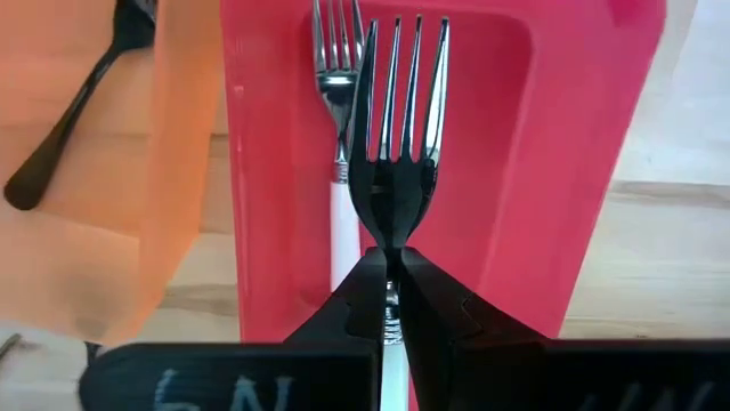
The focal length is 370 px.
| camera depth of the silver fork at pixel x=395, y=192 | 10.2 centimetres |
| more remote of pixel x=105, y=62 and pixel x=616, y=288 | Pixel x=616, y=288 |
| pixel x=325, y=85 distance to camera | 16.0 centimetres |
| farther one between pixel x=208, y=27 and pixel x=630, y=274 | Pixel x=630, y=274 |
